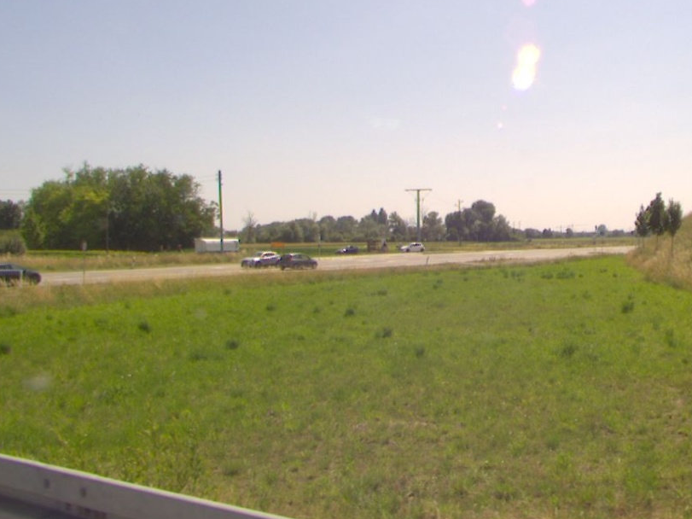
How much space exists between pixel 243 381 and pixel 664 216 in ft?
180

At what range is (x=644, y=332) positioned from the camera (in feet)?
96.0

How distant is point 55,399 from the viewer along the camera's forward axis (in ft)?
65.9

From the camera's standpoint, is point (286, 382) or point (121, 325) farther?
point (121, 325)

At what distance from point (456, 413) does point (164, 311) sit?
1043 inches

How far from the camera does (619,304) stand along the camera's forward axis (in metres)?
40.3

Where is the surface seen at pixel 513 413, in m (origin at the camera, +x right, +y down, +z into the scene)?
(3.49, 3.09, 17.15)

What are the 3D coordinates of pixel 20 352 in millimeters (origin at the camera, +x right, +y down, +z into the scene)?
(-10280, 2855, 28636)

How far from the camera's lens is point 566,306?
39833 millimetres

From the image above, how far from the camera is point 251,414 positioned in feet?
56.9

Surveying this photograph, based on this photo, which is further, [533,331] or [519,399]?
[533,331]

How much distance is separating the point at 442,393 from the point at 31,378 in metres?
10.8

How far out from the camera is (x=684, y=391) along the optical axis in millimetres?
18719

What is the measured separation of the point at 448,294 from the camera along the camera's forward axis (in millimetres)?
50497

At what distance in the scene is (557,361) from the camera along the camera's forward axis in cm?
2305

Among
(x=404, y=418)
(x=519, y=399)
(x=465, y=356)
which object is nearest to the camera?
(x=404, y=418)

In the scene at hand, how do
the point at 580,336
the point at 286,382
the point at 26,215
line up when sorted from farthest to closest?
the point at 26,215, the point at 580,336, the point at 286,382

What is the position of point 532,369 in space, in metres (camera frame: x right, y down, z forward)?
(4.97, 2.81, 21.91)

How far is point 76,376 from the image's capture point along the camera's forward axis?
75.7 ft

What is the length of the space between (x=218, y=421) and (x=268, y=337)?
41.0 feet

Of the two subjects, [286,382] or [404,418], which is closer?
[404,418]

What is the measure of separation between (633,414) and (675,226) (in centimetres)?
5533

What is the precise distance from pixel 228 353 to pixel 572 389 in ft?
35.4
